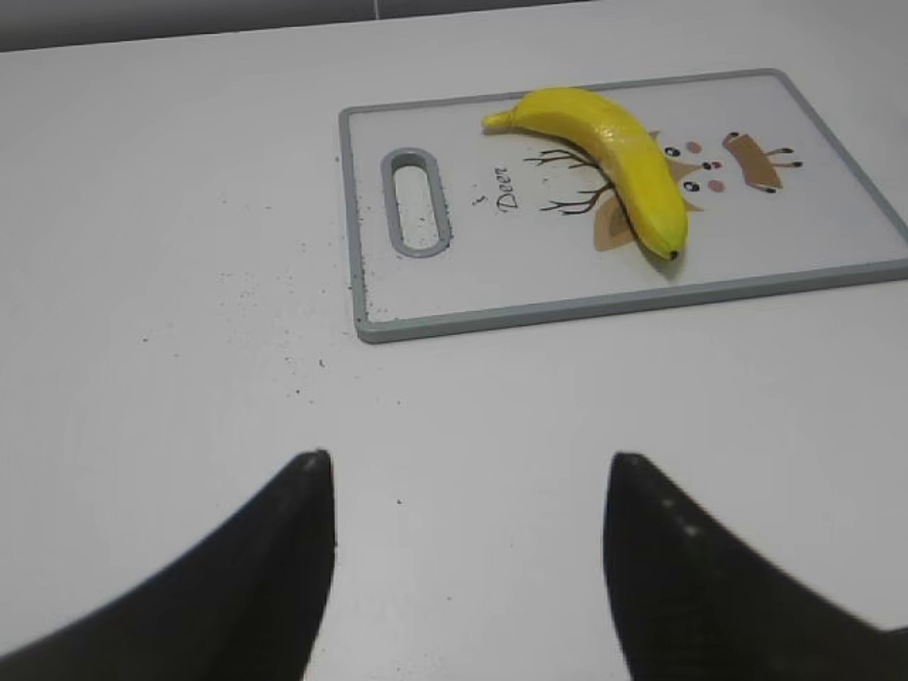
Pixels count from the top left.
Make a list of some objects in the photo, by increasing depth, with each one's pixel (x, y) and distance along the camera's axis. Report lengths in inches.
1. yellow banana: [654, 205], 16.8 in
2. white cutting board: [776, 203], 18.3 in

